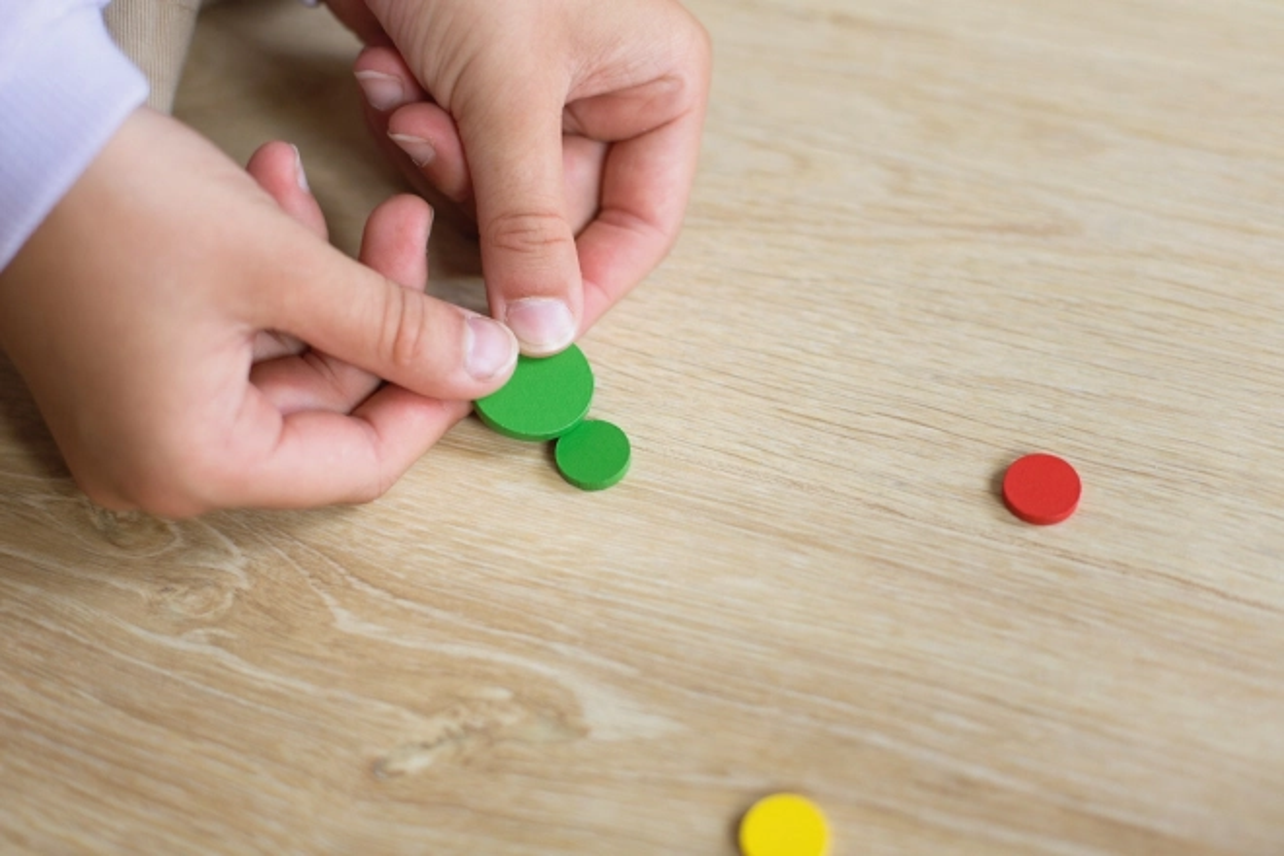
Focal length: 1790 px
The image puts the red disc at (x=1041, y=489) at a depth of 33.5 centimetres.
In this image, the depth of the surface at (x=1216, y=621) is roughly 32.2 centimetres.
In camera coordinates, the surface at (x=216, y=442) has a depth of 31.0 centimetres.
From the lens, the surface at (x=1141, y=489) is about 33.9 centimetres away.
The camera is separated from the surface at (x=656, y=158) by 37.4 centimetres.
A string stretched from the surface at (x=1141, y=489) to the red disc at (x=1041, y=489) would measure 2.0 centimetres.
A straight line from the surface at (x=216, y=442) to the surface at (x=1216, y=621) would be 18.0 centimetres long.
